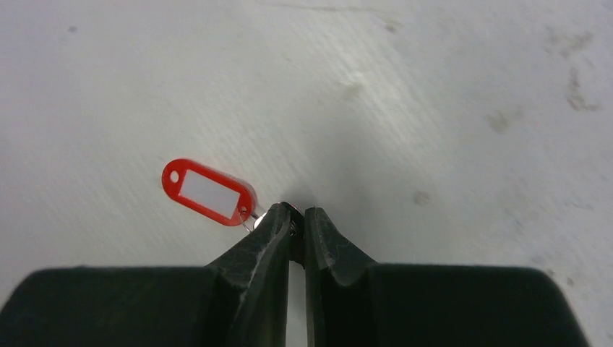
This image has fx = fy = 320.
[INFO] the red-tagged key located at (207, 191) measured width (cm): 2.2
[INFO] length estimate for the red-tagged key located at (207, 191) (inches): 1.9
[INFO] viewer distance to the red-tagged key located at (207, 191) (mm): 148
